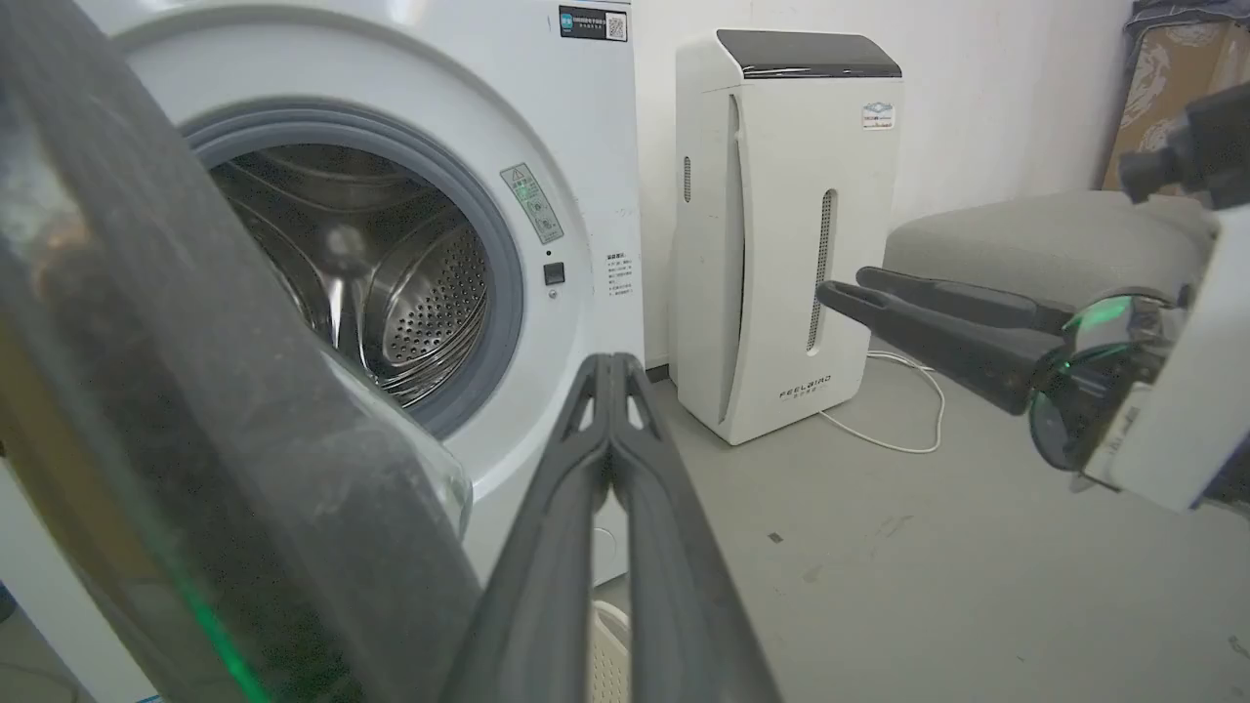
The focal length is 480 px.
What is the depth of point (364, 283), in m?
0.761
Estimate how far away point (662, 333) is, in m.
1.193
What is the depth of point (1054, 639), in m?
0.579
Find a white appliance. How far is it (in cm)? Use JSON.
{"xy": [787, 94], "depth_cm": 69.6}
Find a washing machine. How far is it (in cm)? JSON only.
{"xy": [405, 128], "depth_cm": 40.3}
